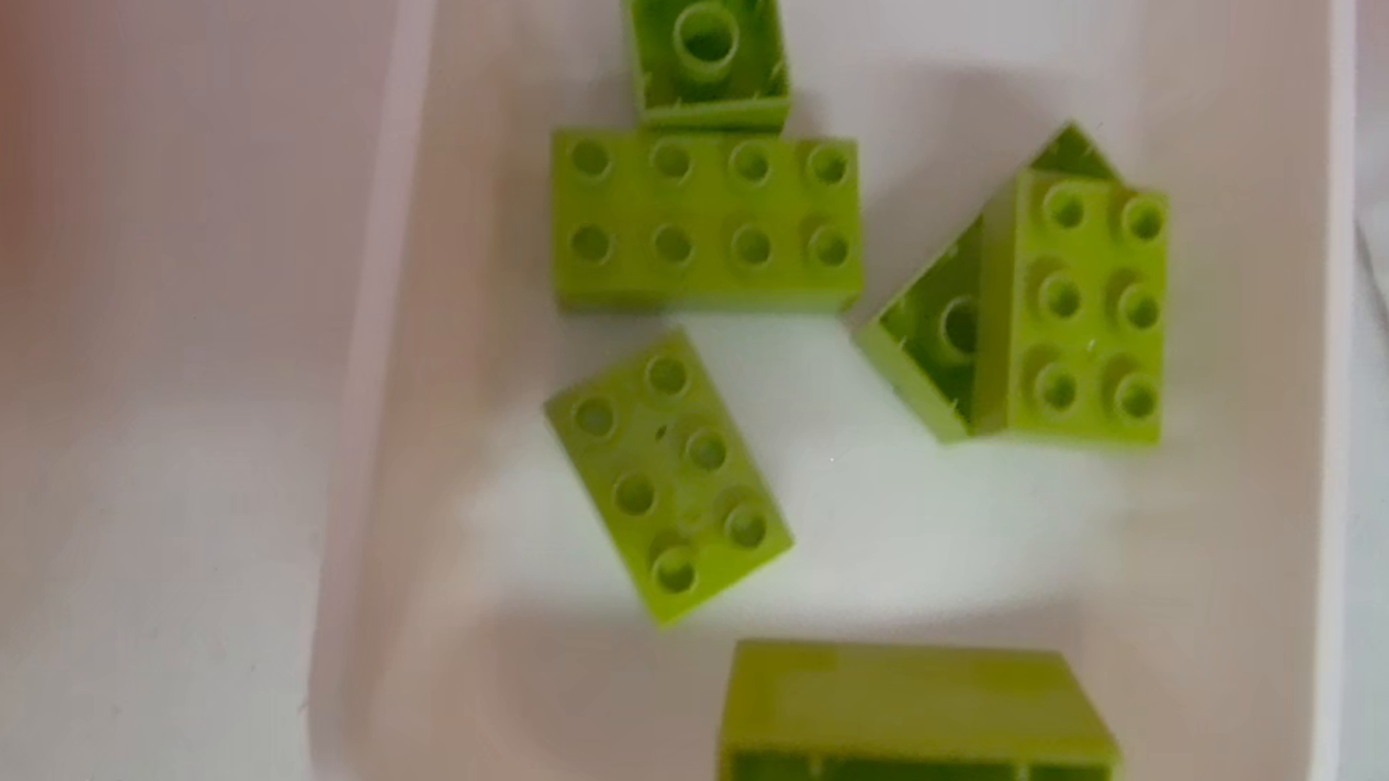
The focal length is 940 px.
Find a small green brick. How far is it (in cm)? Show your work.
Pixel: (700, 6)
Edges: (628, 48), (781, 40)
Apparent size = sqrt((781 - 628)^2 + (48 - 40)^2) = 153 px
Real size ≈ 3.2 cm
Depth = focal length * real size / apparent size = 940 * 3.2 / 153 = 19.7 cm
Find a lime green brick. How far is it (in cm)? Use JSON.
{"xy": [916, 771], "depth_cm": 7.4}
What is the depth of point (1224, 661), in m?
0.179
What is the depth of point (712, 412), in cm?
18.9
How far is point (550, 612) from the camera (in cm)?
19.6
